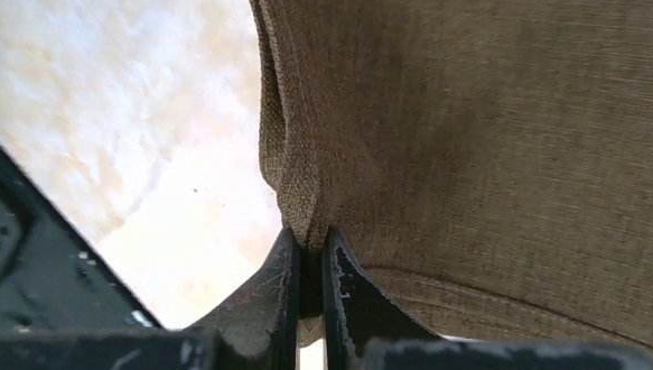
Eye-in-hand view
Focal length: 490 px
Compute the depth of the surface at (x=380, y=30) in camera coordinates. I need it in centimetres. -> 16.6
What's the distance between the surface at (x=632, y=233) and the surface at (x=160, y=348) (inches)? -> 6.3
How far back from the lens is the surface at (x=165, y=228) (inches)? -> 9.3
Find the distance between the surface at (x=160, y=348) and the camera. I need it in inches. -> 1.3
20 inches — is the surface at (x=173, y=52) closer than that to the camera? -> yes
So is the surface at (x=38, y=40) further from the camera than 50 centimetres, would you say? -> no
